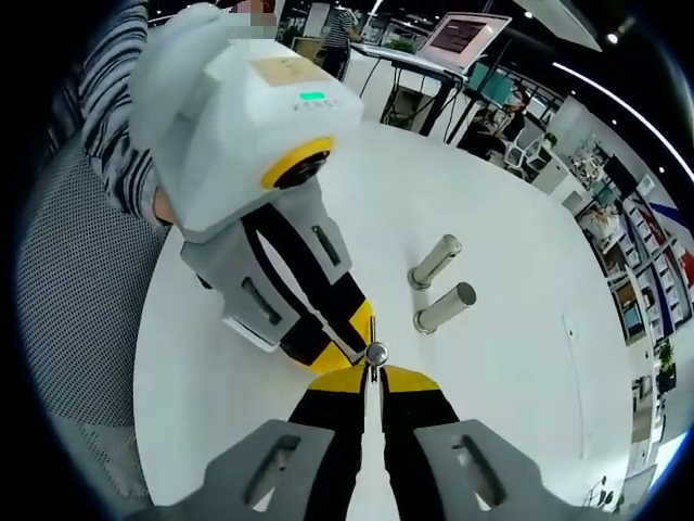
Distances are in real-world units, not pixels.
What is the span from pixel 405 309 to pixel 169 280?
224 millimetres

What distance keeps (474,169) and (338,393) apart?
0.524 metres

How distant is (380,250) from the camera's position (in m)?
0.239

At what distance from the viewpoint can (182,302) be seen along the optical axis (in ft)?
0.501

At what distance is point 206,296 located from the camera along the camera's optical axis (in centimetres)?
16.3

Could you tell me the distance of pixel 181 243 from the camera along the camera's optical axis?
0.179m

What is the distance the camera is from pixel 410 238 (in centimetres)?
26.1

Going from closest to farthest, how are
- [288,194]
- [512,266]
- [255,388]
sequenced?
[288,194], [255,388], [512,266]

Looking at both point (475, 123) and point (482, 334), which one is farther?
point (475, 123)

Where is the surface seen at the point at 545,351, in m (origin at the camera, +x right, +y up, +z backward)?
(0.262, -0.121, -0.229)

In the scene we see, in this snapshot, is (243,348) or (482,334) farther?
(482,334)

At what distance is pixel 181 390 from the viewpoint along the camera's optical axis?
116 mm

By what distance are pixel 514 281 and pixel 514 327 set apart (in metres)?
0.076

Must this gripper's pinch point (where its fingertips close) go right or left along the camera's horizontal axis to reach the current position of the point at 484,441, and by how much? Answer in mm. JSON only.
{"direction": "right", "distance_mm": 30}

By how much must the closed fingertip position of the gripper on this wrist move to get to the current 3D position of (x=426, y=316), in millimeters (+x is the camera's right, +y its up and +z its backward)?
(54, 18, -65)

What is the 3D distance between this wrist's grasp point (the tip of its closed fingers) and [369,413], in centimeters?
5.8

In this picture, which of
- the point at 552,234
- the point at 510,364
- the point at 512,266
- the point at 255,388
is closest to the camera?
the point at 255,388

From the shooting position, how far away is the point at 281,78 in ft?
0.138

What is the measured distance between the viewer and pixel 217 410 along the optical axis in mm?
120

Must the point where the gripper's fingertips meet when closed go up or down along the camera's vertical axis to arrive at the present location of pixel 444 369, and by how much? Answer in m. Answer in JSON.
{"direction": "down", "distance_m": 0.033}

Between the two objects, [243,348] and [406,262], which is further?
[406,262]

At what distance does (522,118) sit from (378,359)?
251.1 centimetres

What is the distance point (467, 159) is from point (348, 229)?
41.5 centimetres

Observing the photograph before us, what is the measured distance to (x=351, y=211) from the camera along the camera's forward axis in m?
0.259

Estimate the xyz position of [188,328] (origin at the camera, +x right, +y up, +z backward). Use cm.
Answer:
(-14.1, -5.1, -14.4)

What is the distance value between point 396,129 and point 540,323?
0.465m

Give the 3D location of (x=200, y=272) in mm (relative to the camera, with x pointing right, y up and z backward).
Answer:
(-69, -3, -81)
